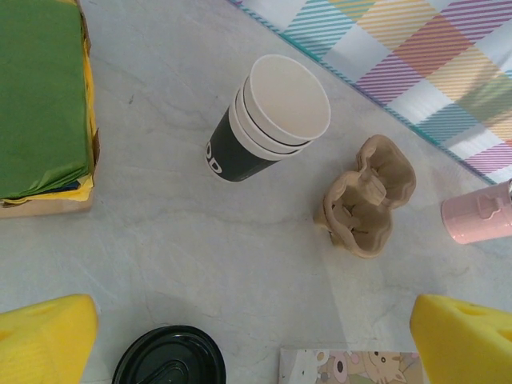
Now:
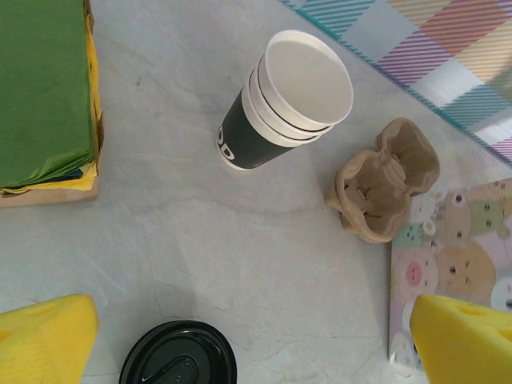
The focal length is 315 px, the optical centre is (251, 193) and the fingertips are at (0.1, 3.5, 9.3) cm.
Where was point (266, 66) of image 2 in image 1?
[251, 87]
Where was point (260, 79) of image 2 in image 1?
[246, 98]
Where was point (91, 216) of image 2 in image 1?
[85, 226]
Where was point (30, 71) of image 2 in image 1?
[30, 90]
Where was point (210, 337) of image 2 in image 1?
[200, 341]
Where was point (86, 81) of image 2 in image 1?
[82, 99]
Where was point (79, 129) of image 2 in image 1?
[76, 143]
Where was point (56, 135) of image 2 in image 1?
[54, 149]
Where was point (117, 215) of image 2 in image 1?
[110, 226]
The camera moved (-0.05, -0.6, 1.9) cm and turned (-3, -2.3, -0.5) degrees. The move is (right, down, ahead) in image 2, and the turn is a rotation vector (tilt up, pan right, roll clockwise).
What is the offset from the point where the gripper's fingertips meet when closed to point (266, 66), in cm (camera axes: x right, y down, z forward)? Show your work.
Same point in image 1: (251, 87)
Lens distortion: small
With the camera's turn undone = (251, 87) rotated by (3, 2.3, 0.5) degrees = (265, 68)
Parallax in y = 68 - 66 = 2 px, too small to triangulate
Depth by eye ~ 23.4 cm
Right of the camera = (x - centre x) * depth / focal length = (266 - 251) * 23.4 / 315 = 1.1 cm
Down from the camera = (y - centre y) * depth / focal length = (66 - 193) * 23.4 / 315 = -9.4 cm
Offset = (right, down, depth) - fingertips = (1.1, -9.4, 23.4) - (0.1, 3.5, 9.3) = (1.0, -12.9, 14.1) cm
Is that point where the fingertips would close? no
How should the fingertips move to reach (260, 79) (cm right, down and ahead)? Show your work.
Same point in image 1: (246, 98)
Lens distortion: small
With the camera's turn undone = (246, 98) rotated by (3, 2.3, 0.5) degrees = (260, 80)
Parallax in y = 80 - 79 = 1 px, too small to triangulate
Depth by eye ~ 24.6 cm
Right of the camera = (x - centre x) * depth / focal length = (260 - 251) * 24.6 / 315 = 0.7 cm
Down from the camera = (y - centre y) * depth / focal length = (79 - 193) * 24.6 / 315 = -8.9 cm
Offset = (right, down, depth) - fingertips = (0.7, -8.9, 24.6) - (0.1, 3.5, 9.3) = (0.6, -12.4, 15.3) cm
Is that point where the fingertips would close? no
